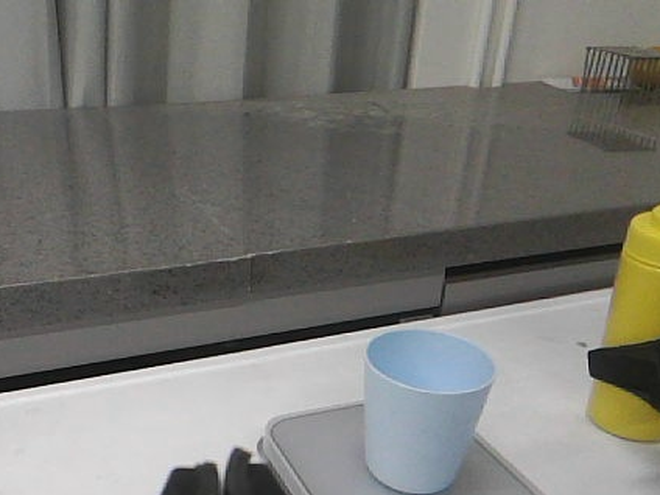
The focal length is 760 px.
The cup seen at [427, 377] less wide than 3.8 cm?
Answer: No.
